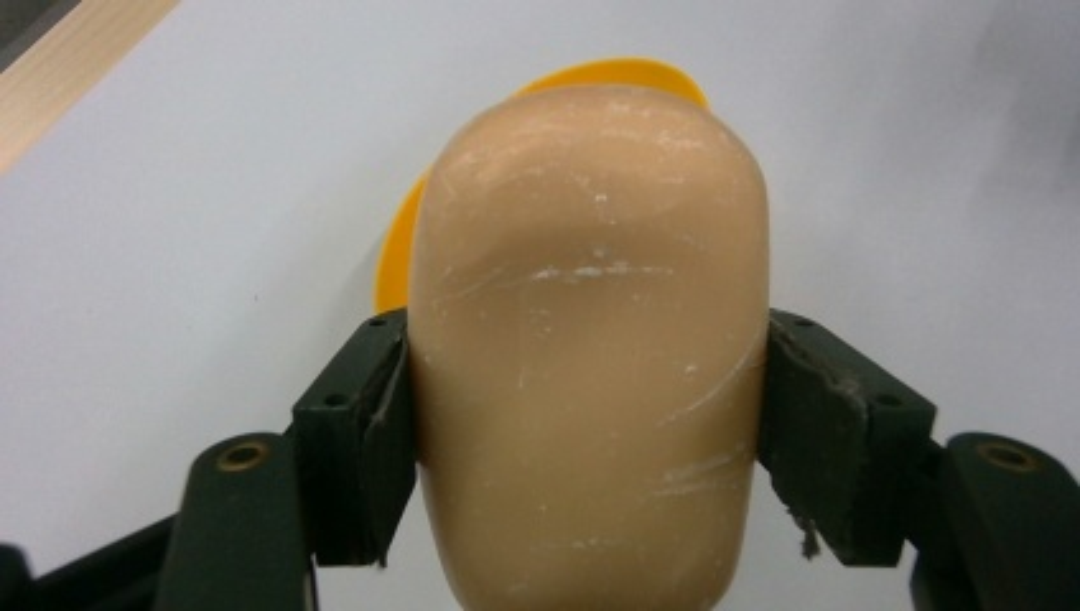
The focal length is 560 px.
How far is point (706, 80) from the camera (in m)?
0.251
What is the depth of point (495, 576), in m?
0.082
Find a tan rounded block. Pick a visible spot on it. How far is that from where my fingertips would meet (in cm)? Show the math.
Where the fingertips would meet: pixel (587, 342), depth ~ 11.4 cm
Tan rounded block: pixel (589, 273), depth ~ 7.5 cm
Ahead = object depth - fingertip depth = 7.5 - 11.4 = -3.9 cm
Right of the fingertips ~ -0.3 cm
Down from the fingertips ~ -1.2 cm
Straight-line distance = sqrt(ahead**2 + right**2 + down**2) = sqrt((-3.9)**2 + (-0.3)**2 + (-1.2)**2) = 4.1 cm
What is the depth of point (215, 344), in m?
0.224
